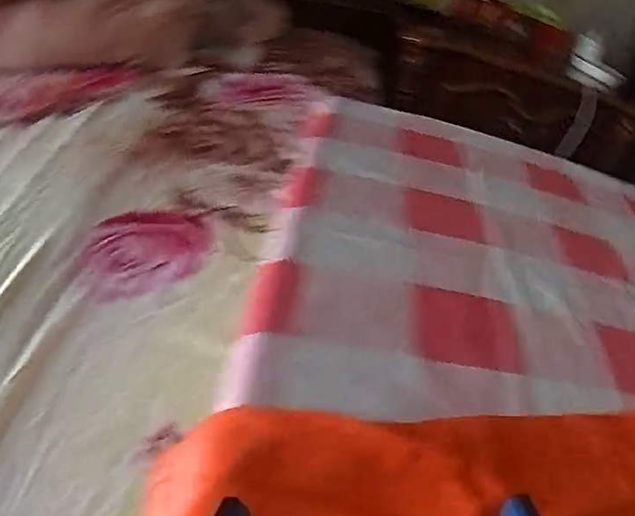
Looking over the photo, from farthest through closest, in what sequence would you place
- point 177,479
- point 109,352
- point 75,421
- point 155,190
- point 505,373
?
point 155,190 → point 109,352 → point 75,421 → point 505,373 → point 177,479

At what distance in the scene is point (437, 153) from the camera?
1.444ft

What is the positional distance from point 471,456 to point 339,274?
125mm

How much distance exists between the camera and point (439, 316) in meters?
0.271

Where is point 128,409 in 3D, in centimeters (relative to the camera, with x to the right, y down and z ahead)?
(-13.0, 9.7, 34.0)

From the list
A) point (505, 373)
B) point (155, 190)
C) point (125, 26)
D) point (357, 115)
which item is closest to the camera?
point (505, 373)

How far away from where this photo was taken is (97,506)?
0.919 feet

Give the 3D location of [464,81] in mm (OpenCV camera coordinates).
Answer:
(273, -355, 998)

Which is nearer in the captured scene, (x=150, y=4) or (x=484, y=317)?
(x=484, y=317)

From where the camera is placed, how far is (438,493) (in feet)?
0.584

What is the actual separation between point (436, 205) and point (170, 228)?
26.1cm

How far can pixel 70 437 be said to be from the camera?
313 mm

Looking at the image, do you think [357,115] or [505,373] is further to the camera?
[357,115]

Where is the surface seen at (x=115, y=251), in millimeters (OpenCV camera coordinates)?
(-182, -12, 468)

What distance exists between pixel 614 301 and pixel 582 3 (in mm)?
1303

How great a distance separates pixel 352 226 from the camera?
32.4 centimetres

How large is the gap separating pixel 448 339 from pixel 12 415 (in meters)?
0.287

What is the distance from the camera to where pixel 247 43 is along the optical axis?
1.015 m

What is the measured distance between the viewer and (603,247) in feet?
1.226

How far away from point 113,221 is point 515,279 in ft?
1.224

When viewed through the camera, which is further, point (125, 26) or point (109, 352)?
point (125, 26)

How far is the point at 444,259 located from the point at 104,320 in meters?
0.259

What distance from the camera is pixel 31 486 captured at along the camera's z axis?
0.919ft
